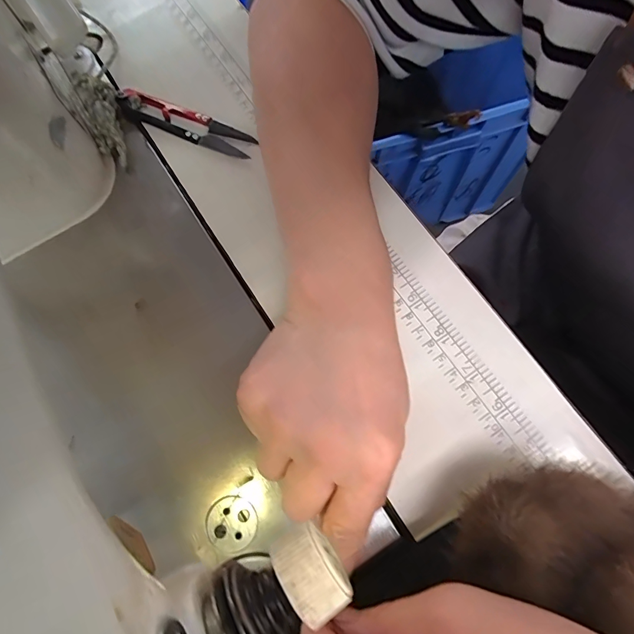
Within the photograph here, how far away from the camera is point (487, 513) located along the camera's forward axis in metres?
0.174

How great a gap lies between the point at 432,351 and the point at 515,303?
19.9 centimetres

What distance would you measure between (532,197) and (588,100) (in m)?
0.065

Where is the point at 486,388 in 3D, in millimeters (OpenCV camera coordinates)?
(96, 41, 228)

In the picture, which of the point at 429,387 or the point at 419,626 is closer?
the point at 419,626

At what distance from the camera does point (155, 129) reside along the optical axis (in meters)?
0.300

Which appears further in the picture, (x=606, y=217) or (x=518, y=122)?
(x=518, y=122)

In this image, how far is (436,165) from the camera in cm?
80.7

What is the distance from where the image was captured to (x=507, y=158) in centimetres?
86.7

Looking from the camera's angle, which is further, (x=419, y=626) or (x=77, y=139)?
(x=77, y=139)

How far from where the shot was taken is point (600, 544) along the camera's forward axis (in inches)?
6.17

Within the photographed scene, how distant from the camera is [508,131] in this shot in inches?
30.90

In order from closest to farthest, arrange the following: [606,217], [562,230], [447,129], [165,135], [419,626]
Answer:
[419,626]
[606,217]
[562,230]
[165,135]
[447,129]

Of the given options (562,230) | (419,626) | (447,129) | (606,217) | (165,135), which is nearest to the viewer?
(419,626)

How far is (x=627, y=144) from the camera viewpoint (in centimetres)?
19.0

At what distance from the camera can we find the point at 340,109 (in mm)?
225

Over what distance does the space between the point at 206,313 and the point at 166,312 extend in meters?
0.040

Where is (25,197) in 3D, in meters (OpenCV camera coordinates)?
(-0.178, -0.073, 0.245)

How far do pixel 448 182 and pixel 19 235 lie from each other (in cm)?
83.4

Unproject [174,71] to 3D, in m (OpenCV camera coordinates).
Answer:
(-0.123, -0.211, 0.347)

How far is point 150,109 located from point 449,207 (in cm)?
85.3

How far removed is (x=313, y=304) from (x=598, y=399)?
0.881 feet

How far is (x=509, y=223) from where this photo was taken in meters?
0.411
